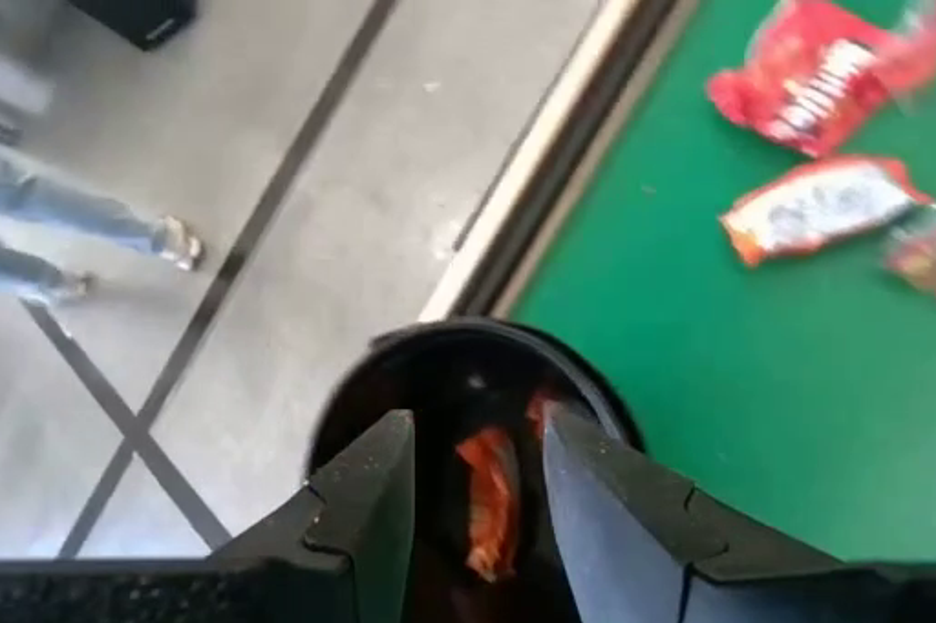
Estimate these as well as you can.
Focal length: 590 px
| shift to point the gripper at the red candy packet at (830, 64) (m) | 0.193 right and 0.083 up |
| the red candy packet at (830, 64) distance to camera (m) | 0.295 |
